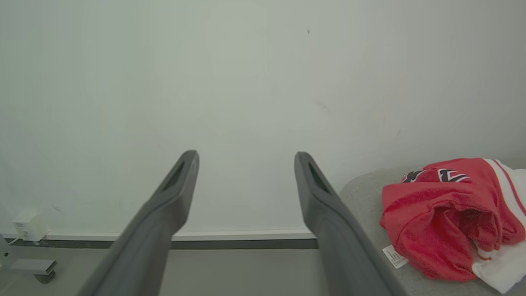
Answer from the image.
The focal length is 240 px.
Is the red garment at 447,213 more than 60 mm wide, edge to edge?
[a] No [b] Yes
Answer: b
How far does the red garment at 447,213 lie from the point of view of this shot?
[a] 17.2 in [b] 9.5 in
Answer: b
